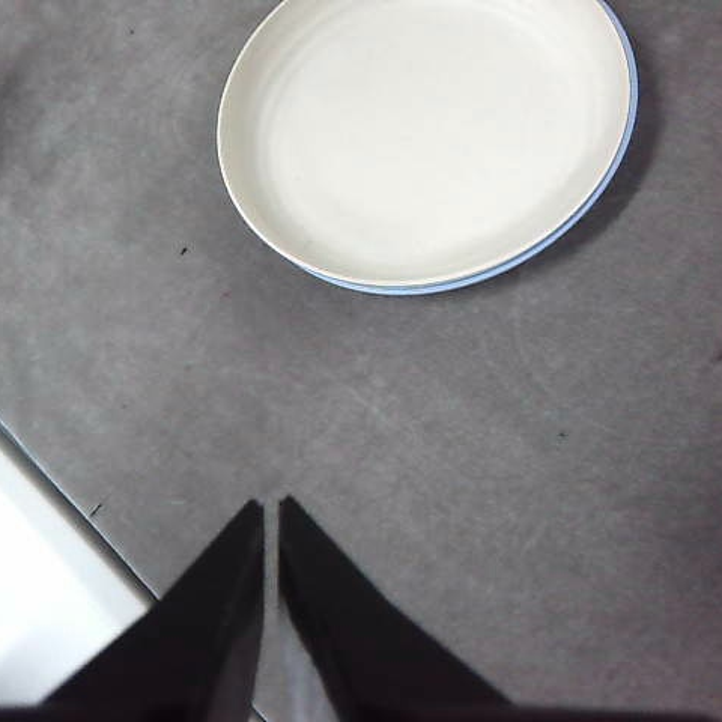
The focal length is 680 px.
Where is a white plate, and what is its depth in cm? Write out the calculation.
Location: (414, 143)
Edge pixels: (218, 146), (624, 146)
Size in pixels = 624 - 218 = 406 px
Actual size ≈ 20.5 cm
Distance from the camera = focal length * actual size / size in pixels = 680 * 20.5 / 406 = 34.3 cm
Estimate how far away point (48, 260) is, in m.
0.44
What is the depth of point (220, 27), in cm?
44.7
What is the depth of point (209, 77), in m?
0.44
